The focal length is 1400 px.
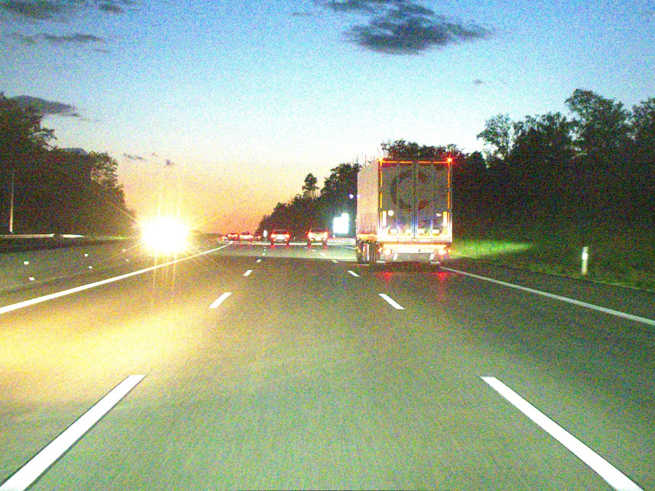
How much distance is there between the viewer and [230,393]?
12918 millimetres

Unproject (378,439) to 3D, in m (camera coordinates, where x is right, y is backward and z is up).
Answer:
(0.37, -10.16, -1.40)

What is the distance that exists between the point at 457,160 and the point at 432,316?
24137 mm

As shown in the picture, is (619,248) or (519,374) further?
(619,248)

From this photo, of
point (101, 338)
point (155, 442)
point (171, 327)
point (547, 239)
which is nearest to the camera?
point (155, 442)

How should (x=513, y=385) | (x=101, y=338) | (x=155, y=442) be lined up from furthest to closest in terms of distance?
(x=101, y=338) → (x=513, y=385) → (x=155, y=442)

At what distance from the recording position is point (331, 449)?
9589 mm

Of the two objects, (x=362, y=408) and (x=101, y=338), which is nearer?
(x=362, y=408)

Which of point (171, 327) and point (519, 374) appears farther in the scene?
point (171, 327)

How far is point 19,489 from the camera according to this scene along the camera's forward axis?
320 inches

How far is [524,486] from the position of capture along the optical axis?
835cm

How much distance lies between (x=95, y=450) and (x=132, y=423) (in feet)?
4.39

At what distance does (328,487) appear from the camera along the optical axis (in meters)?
8.29

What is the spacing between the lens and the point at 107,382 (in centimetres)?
1374

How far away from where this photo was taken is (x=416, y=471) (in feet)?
29.2

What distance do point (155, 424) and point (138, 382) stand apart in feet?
9.32

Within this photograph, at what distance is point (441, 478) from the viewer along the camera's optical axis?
8628mm

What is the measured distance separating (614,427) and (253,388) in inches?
152

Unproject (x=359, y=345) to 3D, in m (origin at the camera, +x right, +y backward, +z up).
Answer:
(0.42, -18.33, -1.29)

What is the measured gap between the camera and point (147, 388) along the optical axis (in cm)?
1326

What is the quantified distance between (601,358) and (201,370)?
198 inches

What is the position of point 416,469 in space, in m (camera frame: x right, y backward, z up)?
(0.56, -8.87, -1.41)

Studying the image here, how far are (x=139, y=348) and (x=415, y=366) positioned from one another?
3778 mm
